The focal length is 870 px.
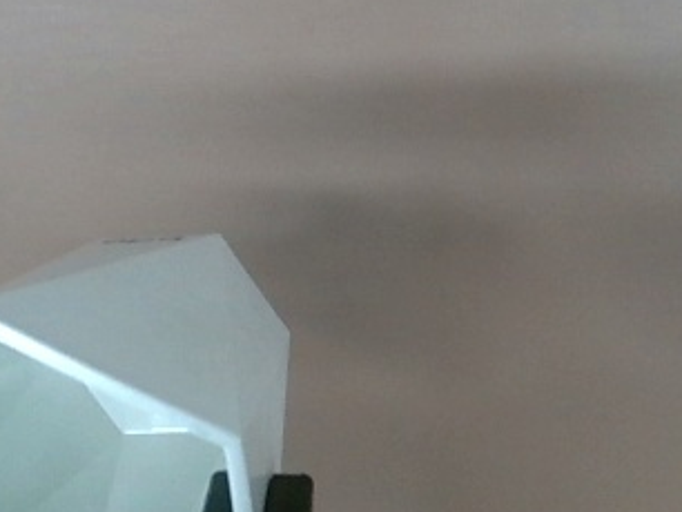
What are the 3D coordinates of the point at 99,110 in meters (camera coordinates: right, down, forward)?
(-0.125, -0.075, 0.438)

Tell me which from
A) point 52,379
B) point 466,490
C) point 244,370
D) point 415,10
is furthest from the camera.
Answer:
point 466,490

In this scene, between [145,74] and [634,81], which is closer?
[634,81]

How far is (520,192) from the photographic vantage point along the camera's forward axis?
36.5 cm

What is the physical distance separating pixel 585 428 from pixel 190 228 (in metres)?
0.209

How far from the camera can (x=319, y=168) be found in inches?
15.68

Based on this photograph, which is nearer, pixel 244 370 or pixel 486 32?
pixel 244 370

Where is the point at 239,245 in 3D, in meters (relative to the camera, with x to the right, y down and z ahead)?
(-0.050, -0.005, 0.426)

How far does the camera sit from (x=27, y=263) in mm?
485

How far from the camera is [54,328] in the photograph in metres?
0.139

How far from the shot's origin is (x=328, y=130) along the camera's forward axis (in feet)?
1.283

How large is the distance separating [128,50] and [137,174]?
0.063m

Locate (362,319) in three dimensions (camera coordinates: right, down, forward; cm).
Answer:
(1.0, 2.9, 41.0)

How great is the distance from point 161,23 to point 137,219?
0.102 m

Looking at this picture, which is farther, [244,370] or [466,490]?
[466,490]

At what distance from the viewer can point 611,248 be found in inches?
14.04

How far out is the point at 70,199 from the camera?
18.14 inches

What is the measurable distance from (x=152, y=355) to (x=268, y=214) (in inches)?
10.71

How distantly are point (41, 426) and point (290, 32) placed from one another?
241mm

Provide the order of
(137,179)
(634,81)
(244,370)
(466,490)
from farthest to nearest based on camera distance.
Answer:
(137,179) > (466,490) > (634,81) > (244,370)

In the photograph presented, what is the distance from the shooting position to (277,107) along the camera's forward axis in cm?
39.8

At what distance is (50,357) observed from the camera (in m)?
0.133

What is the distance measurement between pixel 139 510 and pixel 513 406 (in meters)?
0.228
